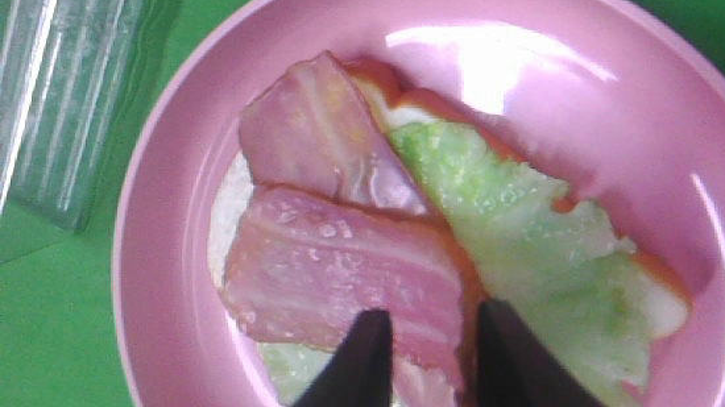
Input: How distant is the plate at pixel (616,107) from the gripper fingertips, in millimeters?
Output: 104 millimeters.
